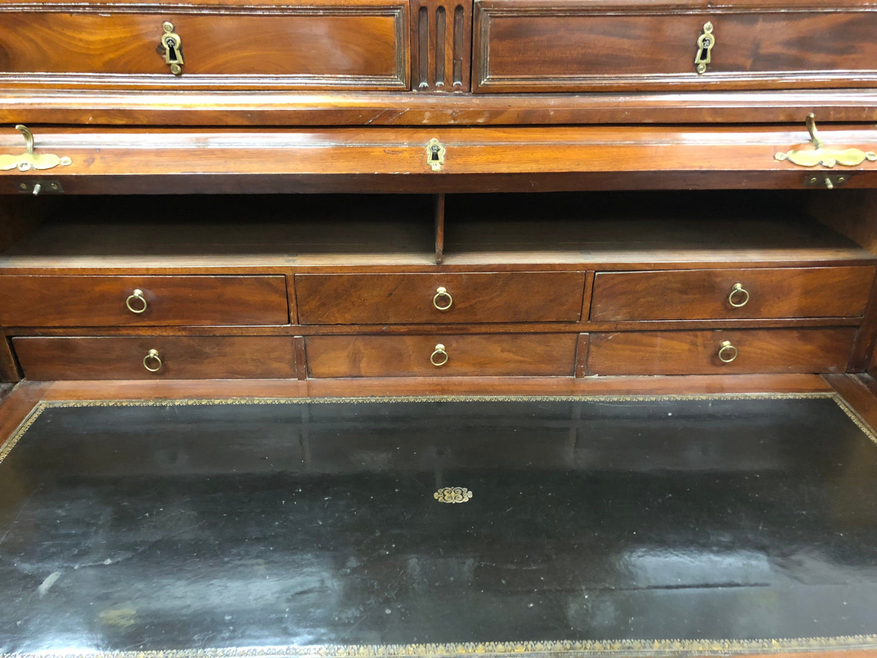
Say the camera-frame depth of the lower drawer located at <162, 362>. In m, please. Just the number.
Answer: 0.998
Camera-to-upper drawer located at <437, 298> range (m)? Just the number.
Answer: 0.959
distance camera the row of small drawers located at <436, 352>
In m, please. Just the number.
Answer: 0.999
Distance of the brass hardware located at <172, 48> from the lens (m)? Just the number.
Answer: 0.893
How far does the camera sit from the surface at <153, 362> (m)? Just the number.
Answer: 0.995
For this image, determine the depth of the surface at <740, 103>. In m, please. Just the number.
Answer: 0.919
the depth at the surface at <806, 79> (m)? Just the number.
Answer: 0.921
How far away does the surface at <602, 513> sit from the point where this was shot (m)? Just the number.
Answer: 0.846
